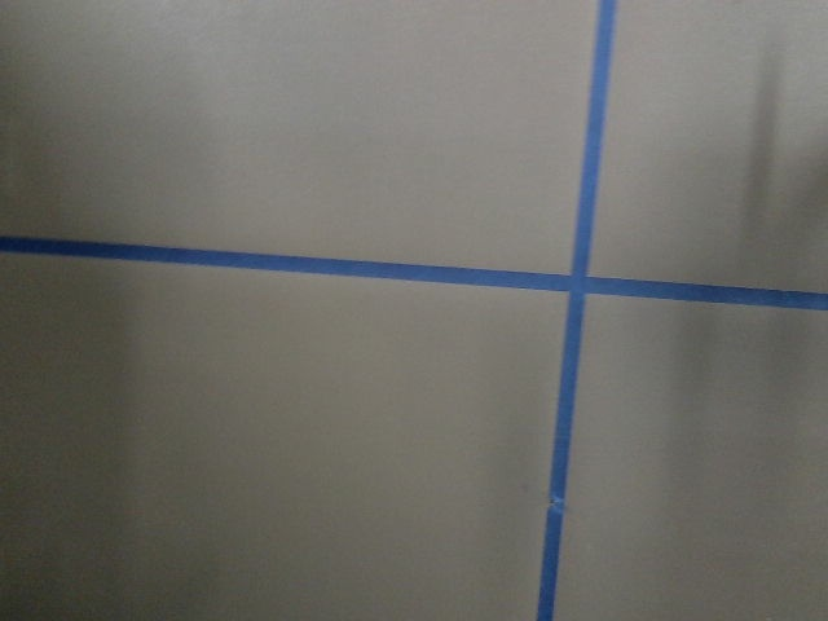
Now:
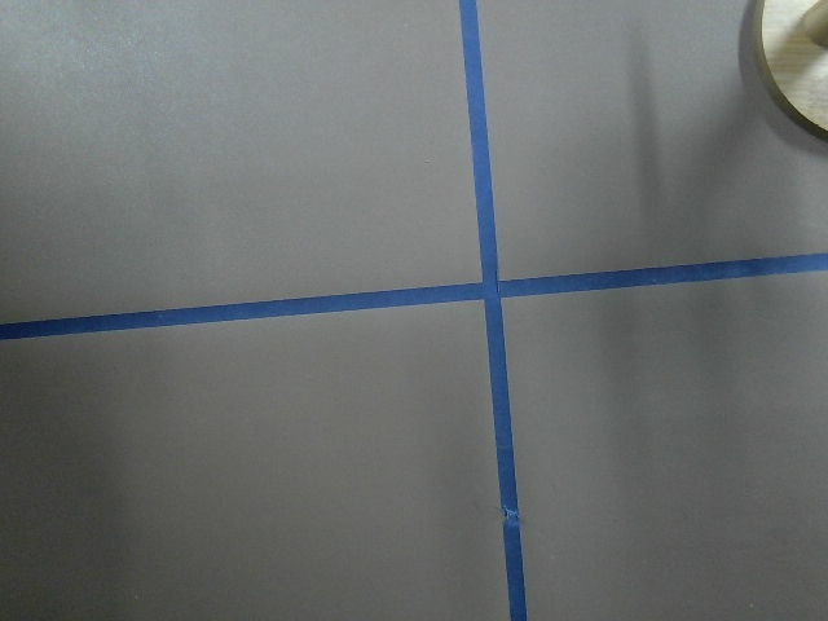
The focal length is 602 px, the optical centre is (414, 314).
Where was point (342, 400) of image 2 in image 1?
[412, 367]
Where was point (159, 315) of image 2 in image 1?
[245, 256]
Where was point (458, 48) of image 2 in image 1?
[588, 34]
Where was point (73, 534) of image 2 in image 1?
[132, 454]
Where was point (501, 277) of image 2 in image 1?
[589, 273]
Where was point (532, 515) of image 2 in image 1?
[578, 504]
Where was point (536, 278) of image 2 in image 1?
[624, 280]
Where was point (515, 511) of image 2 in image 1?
[561, 499]
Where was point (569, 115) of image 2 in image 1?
[688, 122]
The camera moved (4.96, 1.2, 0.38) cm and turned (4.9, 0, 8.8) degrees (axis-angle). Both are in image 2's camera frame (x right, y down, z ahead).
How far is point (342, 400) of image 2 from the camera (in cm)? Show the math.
Match in image 1: (412, 367)
Lens distortion: small
Without the rotation = (412, 367) rotated by (-4.9, 0, -8.8) degrees = (424, 419)
Shift in x = 424 - 342 = 82 px
Pixels from centre = 424 - 414 = 10 px
Depth = (focal length · move right - pixels from centre · move ahead) / shift = (602 · 4.96 - 10 · 0.38) / 82 = (2985.92 - 3.8) / 82 = 2982.12 / 82 = 36.4 cm
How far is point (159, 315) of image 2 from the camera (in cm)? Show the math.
Match in image 1: (245, 256)
Lens distortion: small
Without the rotation = (245, 256) rotated by (-4.9, 0, -8.8) degrees = (243, 334)
Shift in x = 243 - 159 = 84 px
Pixels from centre = 243 - 414 = -171 px
Depth = (focal length · move right - pixels from centre · move ahead) / shift = (602 · 4.96 - (-171) · 0.38) / 84 = (2985.92 - (-64.98)) / 84 = 3050.9 / 84 = 36.3 cm
